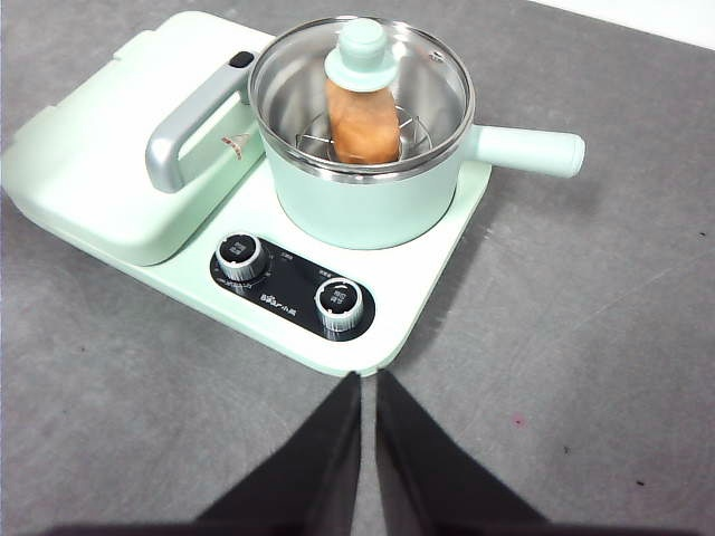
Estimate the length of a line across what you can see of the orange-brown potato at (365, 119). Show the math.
Real size ≈ 4.7 cm
Endpoints: (331, 124), (396, 116)
Apparent size = sqrt((396 - 331)^2 + (124 - 116)^2) = 65 px
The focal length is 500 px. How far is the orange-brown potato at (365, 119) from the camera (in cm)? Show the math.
Depth = focal length * real size / apparent size = 500 * 4.7 / 65 = 36.2 cm
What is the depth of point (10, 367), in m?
0.399
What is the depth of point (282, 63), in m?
0.375
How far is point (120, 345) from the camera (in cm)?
41.0
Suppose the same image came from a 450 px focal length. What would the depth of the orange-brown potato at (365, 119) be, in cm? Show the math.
Depth = focal length * real size / apparent size = 450 * 4.7 / 65 = 32.5 cm
